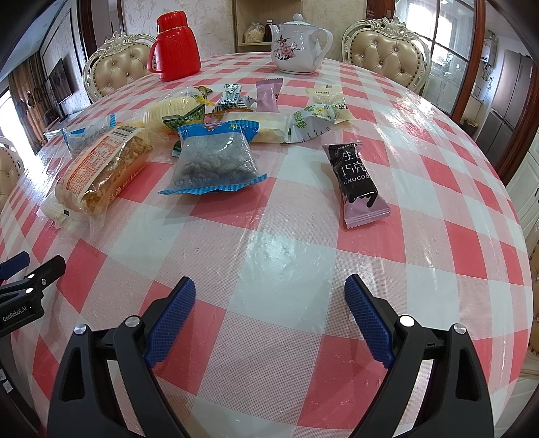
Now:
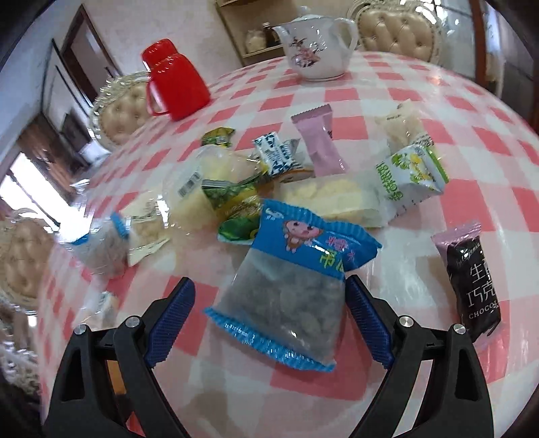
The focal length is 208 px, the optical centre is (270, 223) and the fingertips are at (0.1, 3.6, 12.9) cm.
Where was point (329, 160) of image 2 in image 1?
[268, 105]
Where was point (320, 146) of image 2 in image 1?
[265, 97]
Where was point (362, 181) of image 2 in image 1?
[280, 117]
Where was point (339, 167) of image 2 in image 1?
[272, 111]
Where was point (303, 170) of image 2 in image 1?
[247, 109]
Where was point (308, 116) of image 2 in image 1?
[264, 83]
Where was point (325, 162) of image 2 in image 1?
[263, 106]
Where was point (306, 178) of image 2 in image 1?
[245, 111]
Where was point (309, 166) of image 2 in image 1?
[252, 108]
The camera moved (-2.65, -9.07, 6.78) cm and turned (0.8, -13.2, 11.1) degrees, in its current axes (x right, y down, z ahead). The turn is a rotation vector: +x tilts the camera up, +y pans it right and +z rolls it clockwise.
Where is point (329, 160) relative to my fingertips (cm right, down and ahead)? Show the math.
Same point in image 1: (268, 105)
Lens distortion: too large to triangulate
Depth by eye ≈ 15.3 cm
Right of the camera ≈ 4.6 cm
Down from the camera ≈ -5.0 cm
Offset = (right, down, depth) - fingertips = (4.6, -5.0, 15.3) - (0.1, 3.6, 12.9) = (4.5, -8.6, 2.4) cm
Between the fingers? no
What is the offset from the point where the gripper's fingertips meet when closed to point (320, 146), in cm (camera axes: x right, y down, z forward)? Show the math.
Same point in image 1: (265, 97)
Lens distortion: too large to triangulate
Depth by eye ≈ 15.5 cm
Right of the camera ≈ 4.0 cm
Down from the camera ≈ -6.2 cm
Offset = (right, down, depth) - fingertips = (4.0, -6.2, 15.5) - (0.1, 3.6, 12.9) = (3.9, -9.8, 2.6) cm
Between the fingers? no
